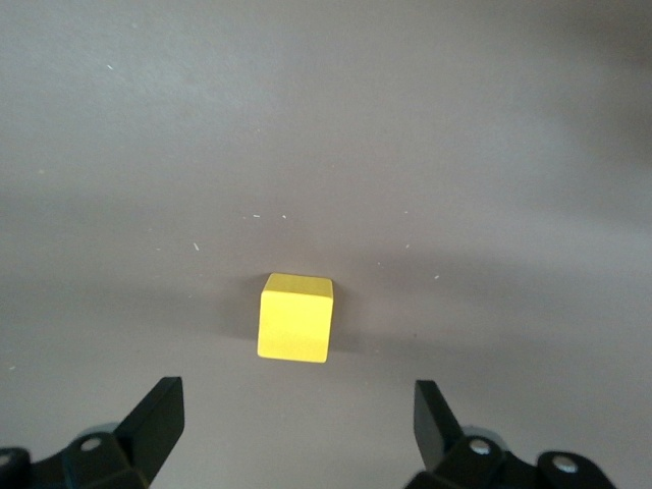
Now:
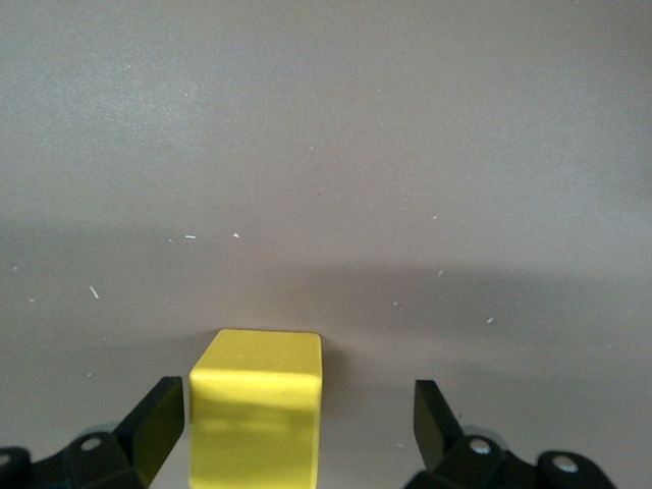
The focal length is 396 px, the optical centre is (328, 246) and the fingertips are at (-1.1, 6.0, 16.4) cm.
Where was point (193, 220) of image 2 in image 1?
[258, 205]
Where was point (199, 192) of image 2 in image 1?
[263, 189]
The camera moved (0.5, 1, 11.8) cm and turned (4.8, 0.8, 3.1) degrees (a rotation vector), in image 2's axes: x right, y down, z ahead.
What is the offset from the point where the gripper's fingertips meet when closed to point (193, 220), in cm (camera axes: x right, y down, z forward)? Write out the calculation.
In image 1: (258, 205)
Lens distortion: small
With the camera's turn undone = (258, 205) rotated by (-4.8, -0.8, -3.1) degrees = (251, 242)
Shift in x = 251 - 193 = 58 px
Pixels from centre = 251 - 328 = -77 px
Depth = (focal length * move right - pixels from centre * move ahead) / shift = (396 * 0.5 - (-77) * 11.8) / 58 = (198 - (-908.6)) / 58 = 1106.6 / 58 = 19.1 cm
Right of the camera = (x - centre x) * depth / focal length = (193 - 328) * 19.1 / 396 = -6.5 cm
Down from the camera = (y - centre y) * depth / focal length = (220 - 246) * 19.1 / 396 = -1.3 cm
Offset = (right, down, depth) - fingertips = (-6.5, -1.3, 19.1) - (-1.1, 6.0, 16.4) = (-5.4, -7.3, 2.7) cm
If I closed now, would that point be between the fingertips? no
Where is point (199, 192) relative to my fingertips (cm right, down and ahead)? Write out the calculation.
In image 1: (263, 189)
Lens distortion: small
With the camera's turn undone = (263, 189) rotated by (-4.8, -0.8, -3.1) degrees = (256, 226)
Shift in x = 256 - 199 = 57 px
Pixels from centre = 256 - 328 = -72 px
Depth = (focal length * move right - pixels from centre * move ahead) / shift = (396 * 0.5 - (-72) * 11.8) / 57 = (198 - (-849.6)) / 57 = 1047.6 / 57 = 18.4 cm
Right of the camera = (x - centre x) * depth / focal length = (199 - 328) * 18.4 / 396 = -6.0 cm
Down from the camera = (y - centre y) * depth / focal length = (192 - 246) * 18.4 / 396 = -2.5 cm
Offset = (right, down, depth) - fingertips = (-6.0, -2.5, 18.4) - (-1.1, 6.0, 16.4) = (-4.9, -8.5, 2.0) cm
If I closed now, would that point be between the fingertips? no
